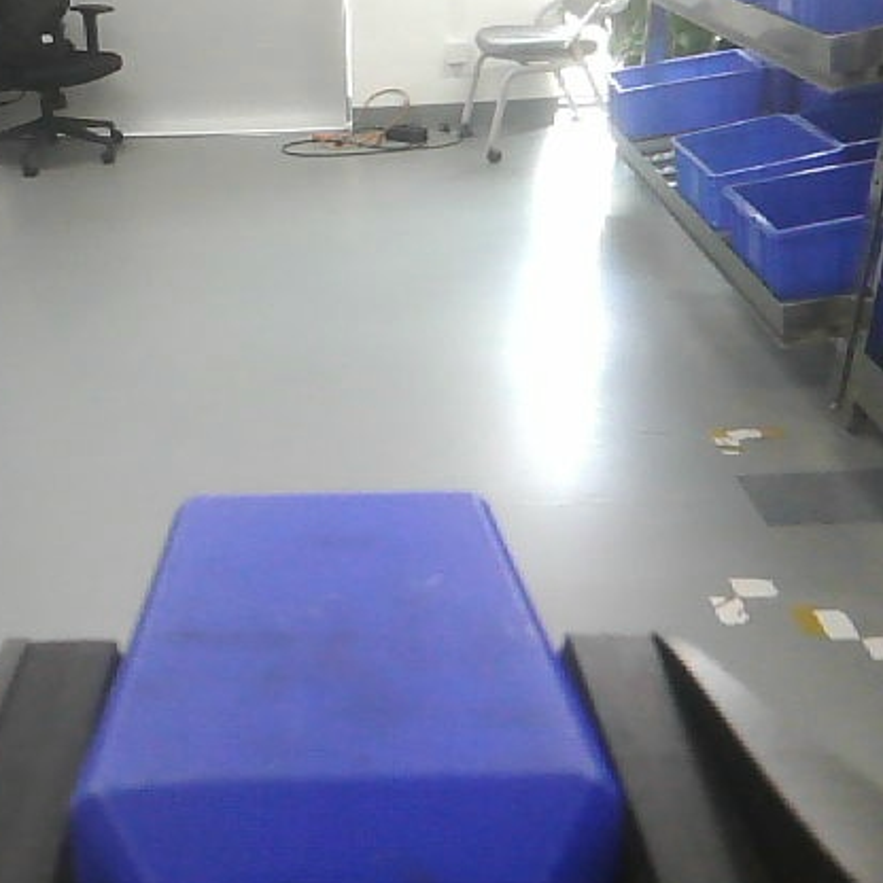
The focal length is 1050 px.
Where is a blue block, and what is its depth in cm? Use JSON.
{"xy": [349, 758], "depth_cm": 8.1}
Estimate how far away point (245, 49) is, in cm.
450.6
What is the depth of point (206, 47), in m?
4.502
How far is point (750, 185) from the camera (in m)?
2.399
